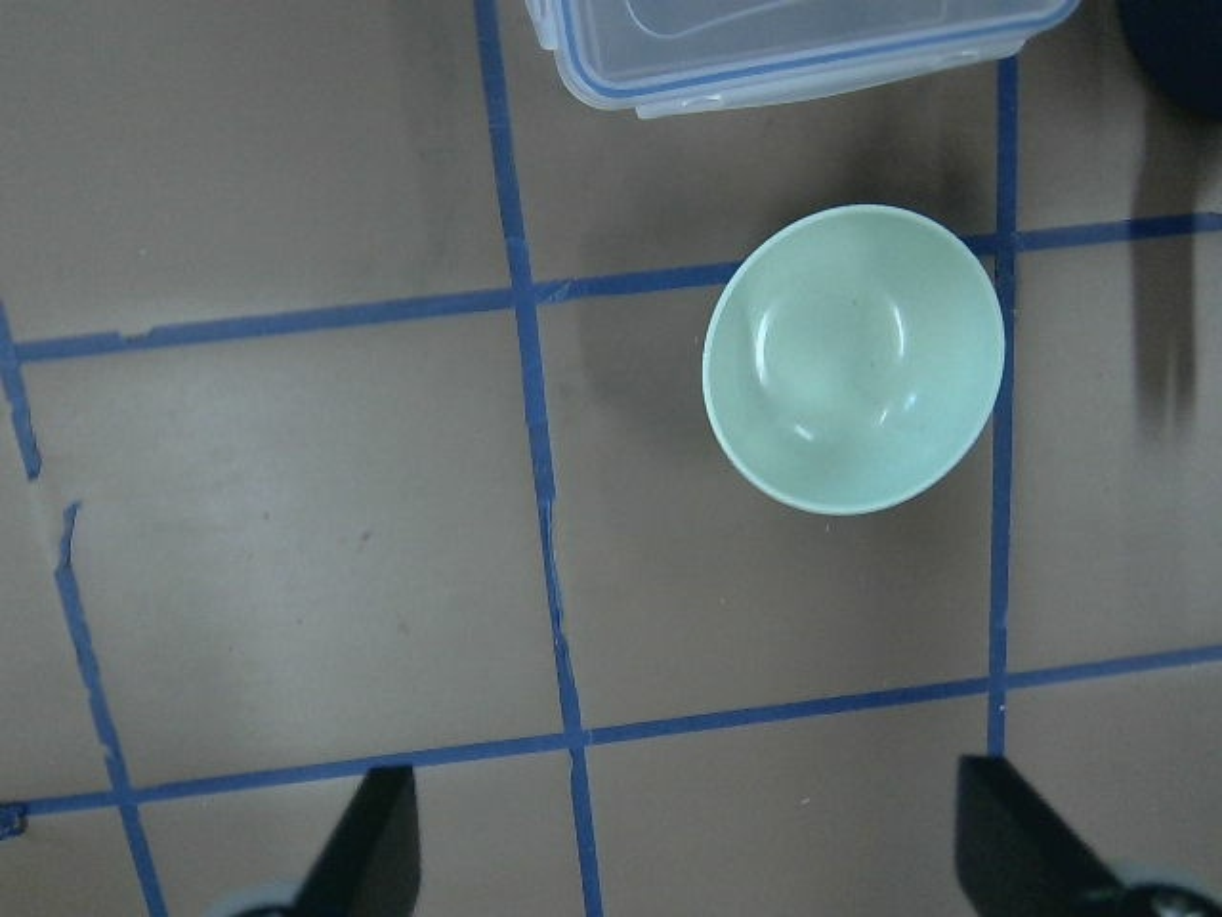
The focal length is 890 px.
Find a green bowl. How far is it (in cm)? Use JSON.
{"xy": [854, 344], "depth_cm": 44.2}
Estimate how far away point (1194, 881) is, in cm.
53.6
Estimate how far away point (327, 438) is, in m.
0.439
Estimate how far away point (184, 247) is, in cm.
41.2
